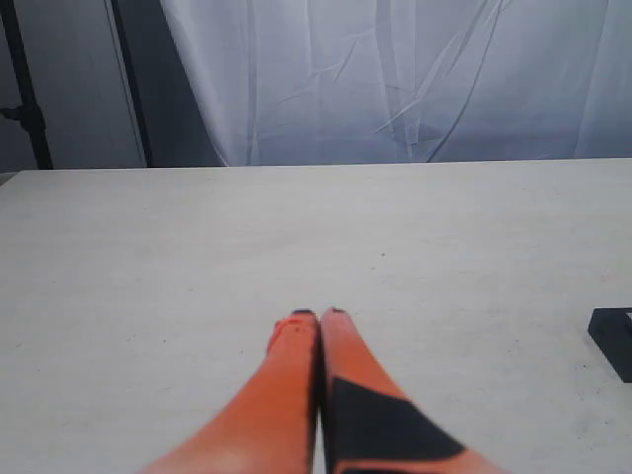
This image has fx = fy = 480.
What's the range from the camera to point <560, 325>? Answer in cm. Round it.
About 40 cm.
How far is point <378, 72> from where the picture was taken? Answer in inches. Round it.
Maybe 29 in.
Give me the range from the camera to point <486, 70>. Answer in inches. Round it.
I'd estimate 29 in.
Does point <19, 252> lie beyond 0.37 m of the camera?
yes
